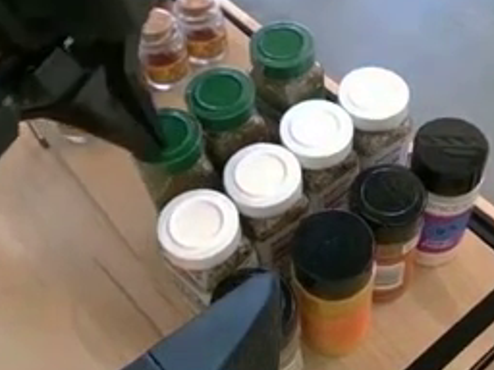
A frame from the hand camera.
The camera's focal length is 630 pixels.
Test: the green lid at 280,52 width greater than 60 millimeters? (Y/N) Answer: N.
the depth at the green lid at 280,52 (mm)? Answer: The green lid at 280,52 sits about 414 millimeters away.
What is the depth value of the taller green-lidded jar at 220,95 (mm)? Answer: I'd say 393 millimeters.
